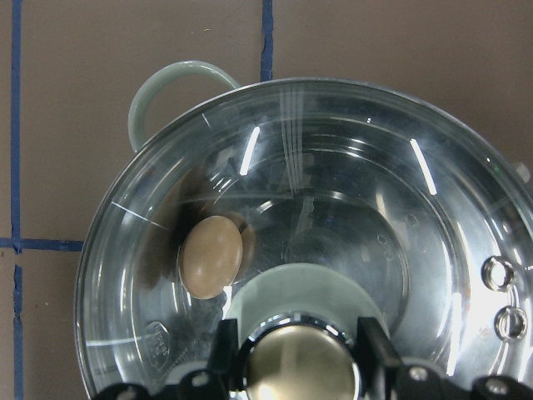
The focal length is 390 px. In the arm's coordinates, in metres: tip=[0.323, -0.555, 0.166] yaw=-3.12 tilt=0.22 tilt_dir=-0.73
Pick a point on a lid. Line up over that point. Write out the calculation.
Lid: at (256, 154)
Spot straight below the gripper: (296, 339)
Offset right in the picture ≈ -0.030 m
Offset up in the picture ≈ 0.090 m
Picture right, in the arm's axes = (cos(yaw), sin(yaw)) = (cos(-3.12), sin(-3.12)) = (-1.000, -0.022)
Picture up, in the arm's axes = (-sin(yaw), cos(yaw)) = (0.022, -1.000)
Move = offset right × picture right + offset up × picture up = -0.030 × (-1.000, -0.022) + 0.090 × (0.022, -1.000) = (0.032, -0.089) m
New position = tip + move = (0.323, -0.555) + (0.032, -0.089) = (0.355, -0.644) m
Length of the move = √(0.032² + (-0.089)²) = 0.095 m
Lined up before the move (within 0.02 m)? 0.095 ≥ 0.02, so no
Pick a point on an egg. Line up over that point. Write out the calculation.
Egg: at (211, 250)
Spot straight below the gripper: (296, 339)
Offset right in the picture ≈ -0.065 m
Offset up in the picture ≈ 0.029 m
Picture right, in the arm's axes = (cos(yaw), sin(yaw)) = (cos(-3.12), sin(-3.12)) = (-1.000, -0.022)
Picture up, in the arm's axes = (-sin(yaw), cos(yaw)) = (0.022, -1.000)
Move = offset right × picture right + offset up × picture up = -0.065 × (-1.000, -0.022) + 0.029 × (0.022, -1.000) = (0.066, -0.028) m
New position = tip + move = (0.323, -0.555) + (0.066, -0.028) = (0.389, -0.583) m
Length of the move = √(0.066² + (-0.028)²) = 0.072 m
Lined up before the move (within 0.02 m)? 0.072 ≥ 0.02, so no
